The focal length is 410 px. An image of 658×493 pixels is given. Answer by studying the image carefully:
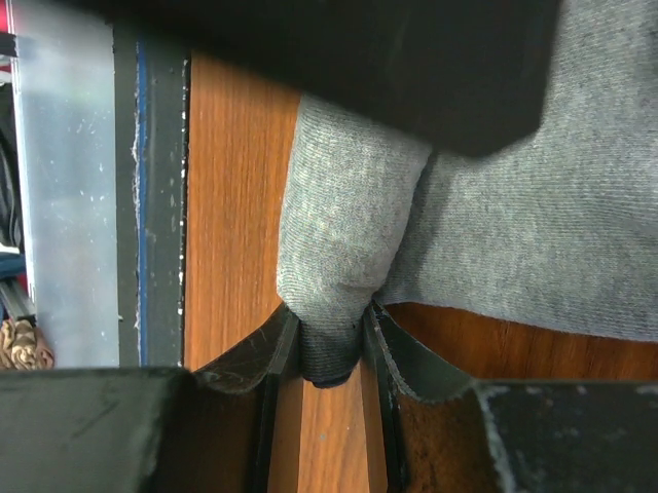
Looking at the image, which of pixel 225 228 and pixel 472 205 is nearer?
pixel 472 205

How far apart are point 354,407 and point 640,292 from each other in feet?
0.37

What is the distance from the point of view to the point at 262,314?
20.6 cm

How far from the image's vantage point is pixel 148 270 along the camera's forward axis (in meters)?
0.30

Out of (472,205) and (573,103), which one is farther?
(472,205)

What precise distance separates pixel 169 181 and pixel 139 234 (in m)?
0.07

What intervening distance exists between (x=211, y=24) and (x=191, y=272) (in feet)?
0.79

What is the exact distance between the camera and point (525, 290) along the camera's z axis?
0.342ft

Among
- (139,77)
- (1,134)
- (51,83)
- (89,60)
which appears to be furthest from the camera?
(1,134)

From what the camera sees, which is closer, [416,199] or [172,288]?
[416,199]

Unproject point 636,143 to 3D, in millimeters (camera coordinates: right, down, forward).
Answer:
(62, -23, 83)

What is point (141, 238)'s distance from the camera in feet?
0.99

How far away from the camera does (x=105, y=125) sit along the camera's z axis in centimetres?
33.1

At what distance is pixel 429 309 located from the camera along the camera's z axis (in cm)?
13.5

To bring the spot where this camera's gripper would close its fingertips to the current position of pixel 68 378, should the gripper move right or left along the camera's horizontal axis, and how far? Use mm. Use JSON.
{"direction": "left", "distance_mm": 22}

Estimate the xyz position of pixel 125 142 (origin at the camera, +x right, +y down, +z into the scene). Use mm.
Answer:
(-160, -84, 304)

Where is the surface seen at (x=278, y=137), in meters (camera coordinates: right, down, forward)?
(-0.027, -0.052, 0.183)

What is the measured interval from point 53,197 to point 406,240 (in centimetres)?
49.8

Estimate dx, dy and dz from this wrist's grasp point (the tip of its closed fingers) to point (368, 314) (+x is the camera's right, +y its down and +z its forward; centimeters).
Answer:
(1.1, 0.1, -2.9)

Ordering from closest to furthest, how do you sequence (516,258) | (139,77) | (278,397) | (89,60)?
(278,397)
(516,258)
(139,77)
(89,60)

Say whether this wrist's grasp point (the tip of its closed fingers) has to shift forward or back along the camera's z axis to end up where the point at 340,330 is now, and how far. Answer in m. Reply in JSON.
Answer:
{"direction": "back", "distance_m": 0.031}

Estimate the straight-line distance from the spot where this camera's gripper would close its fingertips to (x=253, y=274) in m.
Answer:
0.07

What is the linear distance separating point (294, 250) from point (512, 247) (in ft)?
0.20

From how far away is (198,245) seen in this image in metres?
0.25

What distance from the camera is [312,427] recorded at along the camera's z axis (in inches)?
7.32

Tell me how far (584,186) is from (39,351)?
2.193 feet

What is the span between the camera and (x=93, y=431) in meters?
0.03
